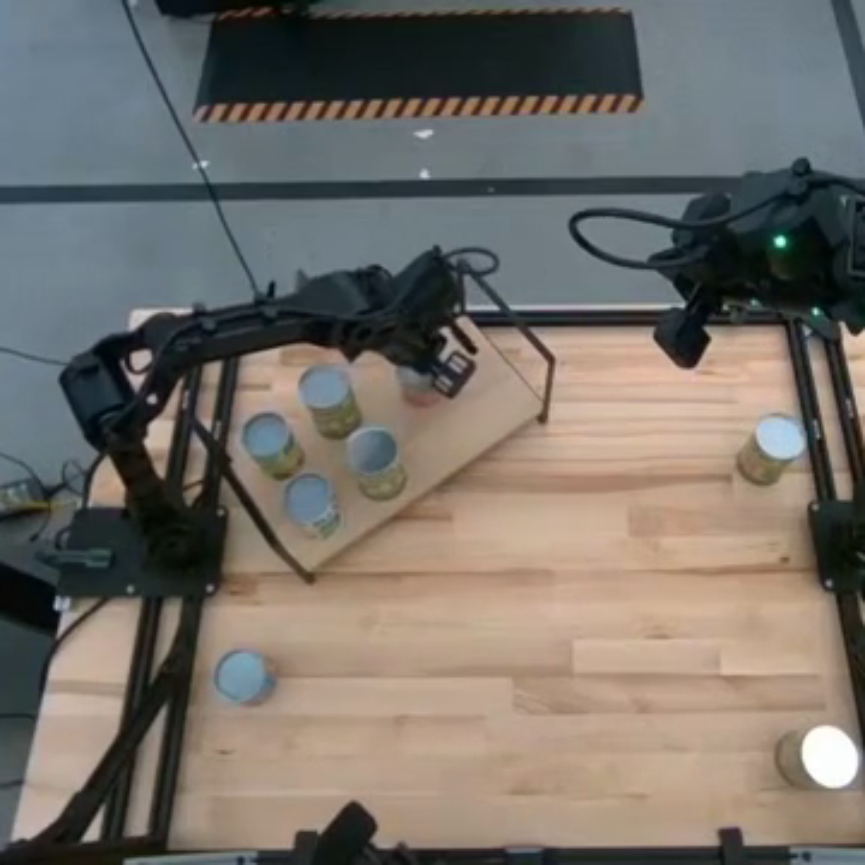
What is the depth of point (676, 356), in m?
0.665
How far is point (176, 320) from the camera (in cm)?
70.6
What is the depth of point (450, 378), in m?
0.948
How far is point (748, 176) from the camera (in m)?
0.675
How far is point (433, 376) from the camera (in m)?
0.953
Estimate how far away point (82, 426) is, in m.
0.687
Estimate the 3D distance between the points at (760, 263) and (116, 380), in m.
0.580
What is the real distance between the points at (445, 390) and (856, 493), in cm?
51.9
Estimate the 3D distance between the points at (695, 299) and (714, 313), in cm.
3.2
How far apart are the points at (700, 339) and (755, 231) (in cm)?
13.8
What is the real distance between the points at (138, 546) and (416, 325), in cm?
44.3
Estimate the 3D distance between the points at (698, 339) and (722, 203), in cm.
11.6
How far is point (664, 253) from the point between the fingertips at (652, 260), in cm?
2.1
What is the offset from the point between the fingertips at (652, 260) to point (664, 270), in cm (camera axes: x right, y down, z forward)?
0.5, 1.7, -3.4
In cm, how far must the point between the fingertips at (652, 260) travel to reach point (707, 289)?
9.0
